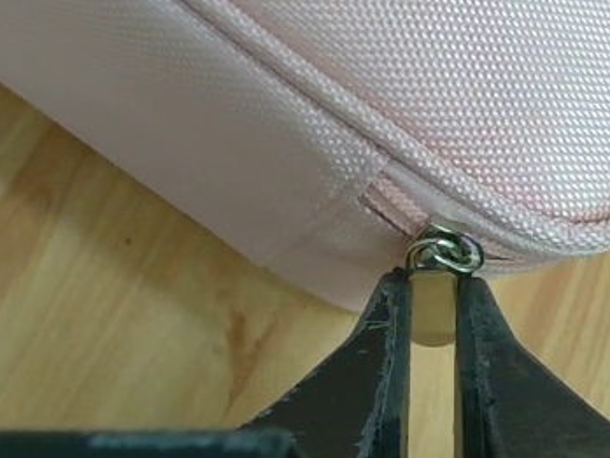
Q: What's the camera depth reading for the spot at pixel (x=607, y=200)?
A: approx. 132mm
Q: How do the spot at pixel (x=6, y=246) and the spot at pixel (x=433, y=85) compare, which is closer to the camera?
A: the spot at pixel (x=433, y=85)
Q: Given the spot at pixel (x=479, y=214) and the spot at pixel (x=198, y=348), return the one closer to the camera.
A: the spot at pixel (x=479, y=214)
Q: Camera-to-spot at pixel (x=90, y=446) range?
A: approx. 37mm
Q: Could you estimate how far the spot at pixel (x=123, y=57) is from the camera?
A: approx. 145mm
